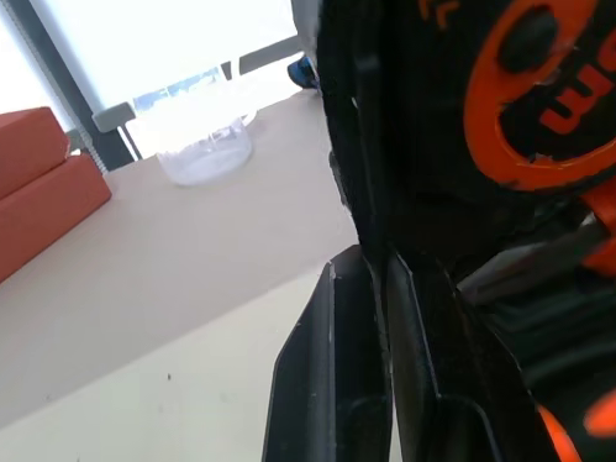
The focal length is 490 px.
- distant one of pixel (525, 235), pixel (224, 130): Pixel (224, 130)
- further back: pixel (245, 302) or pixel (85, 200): Pixel (85, 200)
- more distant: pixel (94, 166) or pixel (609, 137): Pixel (94, 166)
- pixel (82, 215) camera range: 48.3cm
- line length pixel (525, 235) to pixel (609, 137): 3.4cm
